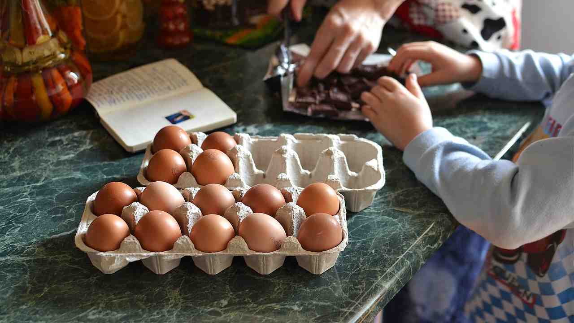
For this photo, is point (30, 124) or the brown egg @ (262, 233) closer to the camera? the brown egg @ (262, 233)
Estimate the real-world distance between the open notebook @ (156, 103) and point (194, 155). roughly 18.6 centimeters
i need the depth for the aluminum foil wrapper roughly 108.4 centimeters
